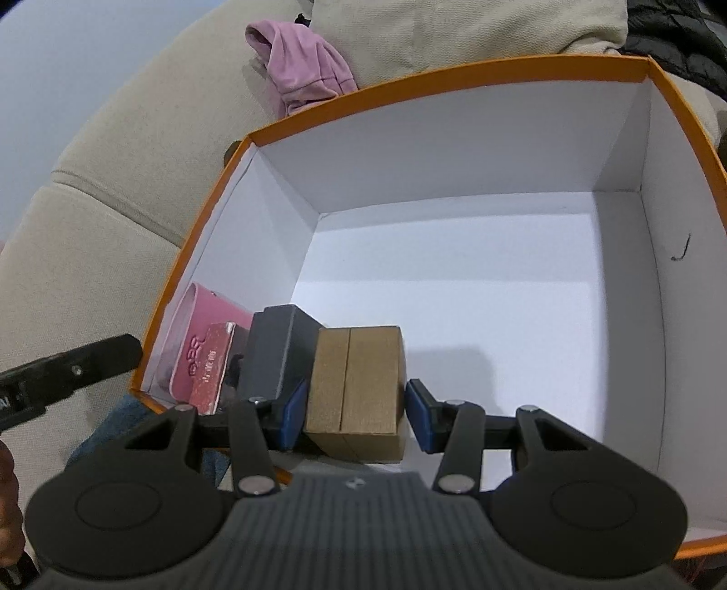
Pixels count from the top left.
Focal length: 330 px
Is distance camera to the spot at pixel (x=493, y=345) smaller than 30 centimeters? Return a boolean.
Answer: True
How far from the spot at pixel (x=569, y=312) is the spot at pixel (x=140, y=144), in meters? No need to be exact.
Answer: 0.46 meters
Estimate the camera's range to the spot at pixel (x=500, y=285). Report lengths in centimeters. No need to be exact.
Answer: 21 centimeters
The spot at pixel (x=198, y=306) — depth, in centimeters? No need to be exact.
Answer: 19 centimeters
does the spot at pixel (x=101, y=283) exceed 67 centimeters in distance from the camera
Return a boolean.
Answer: False
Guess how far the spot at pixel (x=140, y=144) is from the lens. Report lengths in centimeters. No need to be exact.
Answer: 32 centimeters
